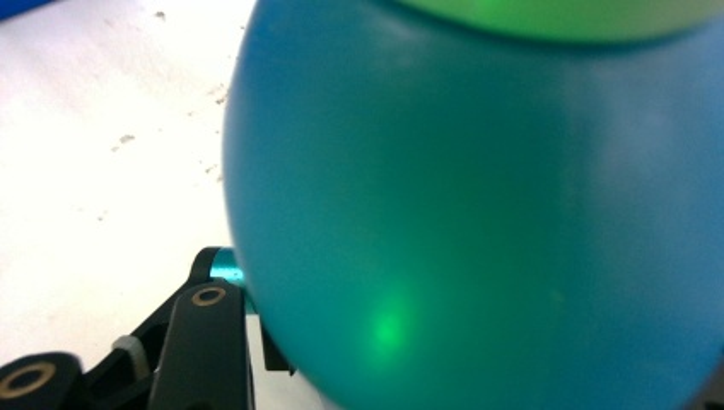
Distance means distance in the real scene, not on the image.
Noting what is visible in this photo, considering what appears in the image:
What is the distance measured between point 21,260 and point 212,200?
0.100 m

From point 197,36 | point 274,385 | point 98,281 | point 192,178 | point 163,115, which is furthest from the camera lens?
point 197,36

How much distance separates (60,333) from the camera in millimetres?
175

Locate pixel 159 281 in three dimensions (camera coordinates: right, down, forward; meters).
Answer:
(-0.104, 0.039, 0.191)

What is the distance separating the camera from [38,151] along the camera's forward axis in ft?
0.769

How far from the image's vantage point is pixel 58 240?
0.661ft

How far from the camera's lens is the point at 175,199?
0.715 feet

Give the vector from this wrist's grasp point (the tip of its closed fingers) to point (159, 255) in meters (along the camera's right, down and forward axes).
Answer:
(-0.117, 0.021, 0.086)

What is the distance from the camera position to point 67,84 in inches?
10.57

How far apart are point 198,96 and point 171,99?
0.062 ft

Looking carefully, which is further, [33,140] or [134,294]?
[33,140]

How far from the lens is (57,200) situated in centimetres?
21.5

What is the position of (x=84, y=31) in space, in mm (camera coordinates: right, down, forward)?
(-228, -142, 303)

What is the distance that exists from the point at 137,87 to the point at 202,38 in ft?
0.228

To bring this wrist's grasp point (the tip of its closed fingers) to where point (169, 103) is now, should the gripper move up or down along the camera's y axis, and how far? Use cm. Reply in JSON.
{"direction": "up", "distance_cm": 7.8}

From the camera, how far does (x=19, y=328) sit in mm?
176

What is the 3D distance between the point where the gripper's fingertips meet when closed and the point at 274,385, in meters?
0.104

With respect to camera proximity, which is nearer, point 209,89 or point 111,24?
point 209,89

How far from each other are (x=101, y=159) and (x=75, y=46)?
0.130 metres

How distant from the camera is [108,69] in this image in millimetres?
279

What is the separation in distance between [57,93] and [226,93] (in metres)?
0.120

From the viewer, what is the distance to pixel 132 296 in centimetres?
18.6

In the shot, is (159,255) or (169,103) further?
(169,103)

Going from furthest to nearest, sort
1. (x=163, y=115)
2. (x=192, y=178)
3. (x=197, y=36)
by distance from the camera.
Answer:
(x=197, y=36) > (x=163, y=115) > (x=192, y=178)

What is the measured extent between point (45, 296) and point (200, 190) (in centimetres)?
9.1

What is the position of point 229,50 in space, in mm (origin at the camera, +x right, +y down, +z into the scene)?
(-105, -123, 295)
